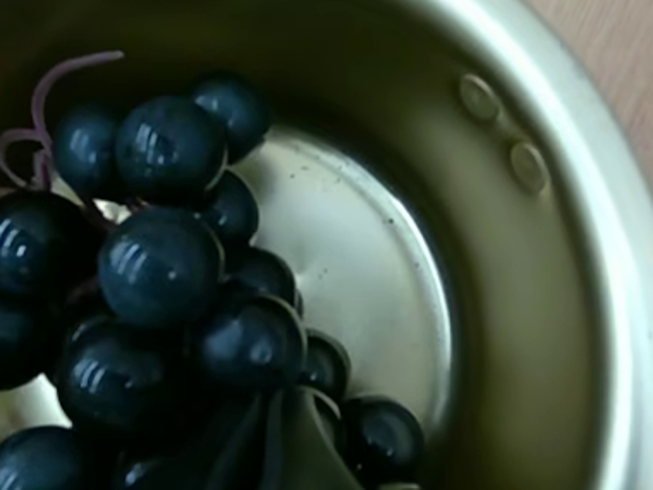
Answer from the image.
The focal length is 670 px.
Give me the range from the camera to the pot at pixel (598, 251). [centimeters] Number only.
10.3

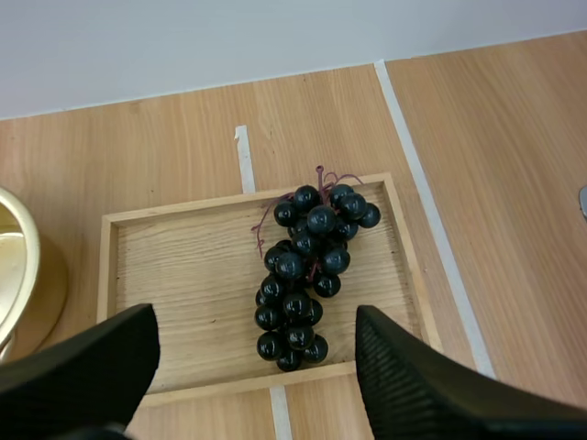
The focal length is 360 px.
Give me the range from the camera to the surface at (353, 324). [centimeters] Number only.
28.8

